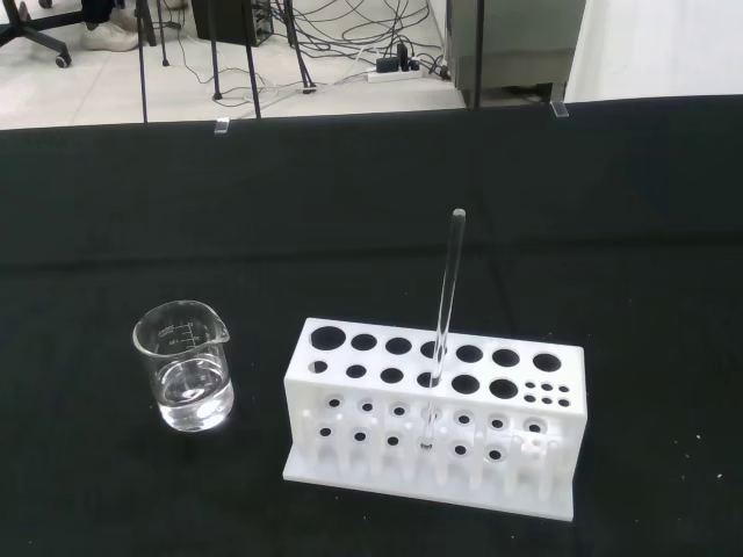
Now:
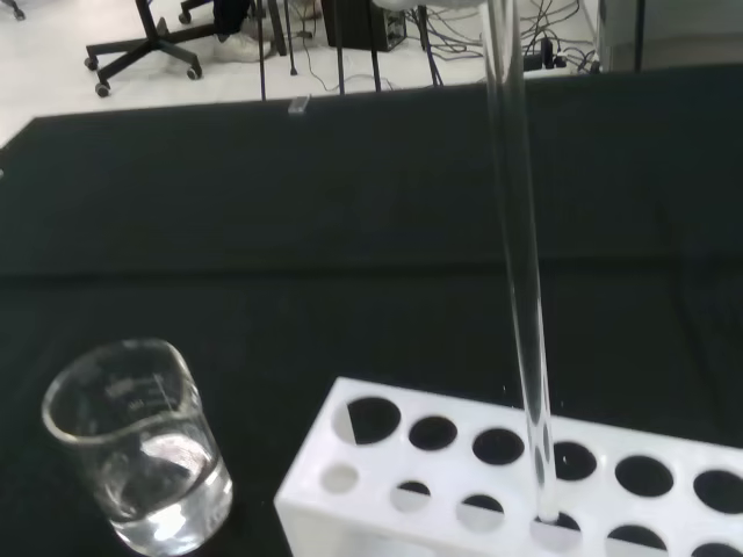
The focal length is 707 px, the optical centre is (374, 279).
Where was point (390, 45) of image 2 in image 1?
[259, 40]
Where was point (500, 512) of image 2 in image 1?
[402, 375]
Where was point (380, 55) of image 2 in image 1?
[252, 52]
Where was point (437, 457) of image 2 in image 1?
[367, 353]
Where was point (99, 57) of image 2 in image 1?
out of view
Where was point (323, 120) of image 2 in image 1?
[245, 139]
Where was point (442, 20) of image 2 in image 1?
[309, 21]
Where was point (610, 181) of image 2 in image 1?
[454, 191]
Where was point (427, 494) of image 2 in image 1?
[364, 370]
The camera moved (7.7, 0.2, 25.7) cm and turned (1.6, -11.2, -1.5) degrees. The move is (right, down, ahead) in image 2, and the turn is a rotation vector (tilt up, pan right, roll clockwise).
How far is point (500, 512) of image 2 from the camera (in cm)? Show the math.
Match in image 1: (402, 375)
Lens distortion: small
With the camera's turn undone = (402, 375) rotated by (-1.6, 11.2, 1.5) degrees = (541, 401)
Disparity in y = 401 - 512 = -111 px
Pixels from centre = 401 - 279 = 122 px
Depth = (focal length × move down - pixels from centre × move ahead) / disparity = (707 × 0.2 - 122 × 25.7) / (-111) = (141.4 - 3135.4) / (-111) = -2994 / (-111) = 27.0 cm
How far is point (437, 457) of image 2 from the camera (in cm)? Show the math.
Match in image 1: (367, 353)
Lens distortion: small
With the camera's turn undone = (367, 353) rotated by (-1.6, 11.2, 1.5) degrees = (505, 376)
Disparity in y = 376 - 457 = -81 px
Pixels from centre = 376 - 279 = 97 px
Depth = (focal length × move down - pixels from centre × move ahead) / disparity = (707 × 0.2 - 97 × 25.7) / (-81) = (141.4 - 2492.9) / (-81) = -2351.5 / (-81) = 29.0 cm
